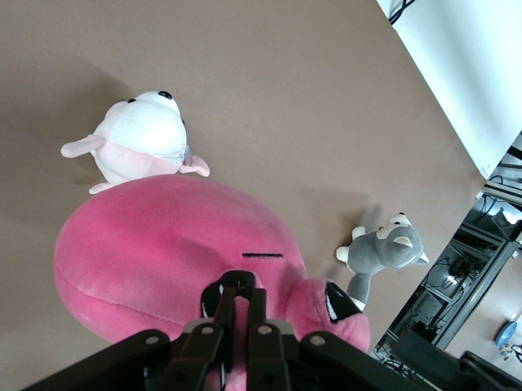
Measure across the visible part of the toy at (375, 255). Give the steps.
True size ≈ 18.3 cm
Opposite edges: (353, 272), (413, 229)
Apparent size = √((413 - 353)² + (272 - 229)²) = 74 px
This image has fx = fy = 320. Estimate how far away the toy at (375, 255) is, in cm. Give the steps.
Distance = focal length × true size / apparent size = 320 × 18.3 / 74 = 79.1 cm
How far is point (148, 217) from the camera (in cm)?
19.6
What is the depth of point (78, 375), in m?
0.093
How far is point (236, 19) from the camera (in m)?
0.500
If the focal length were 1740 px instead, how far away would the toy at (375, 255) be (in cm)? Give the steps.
Distance = focal length × true size / apparent size = 1740 × 18.3 / 74 = 430.3 cm
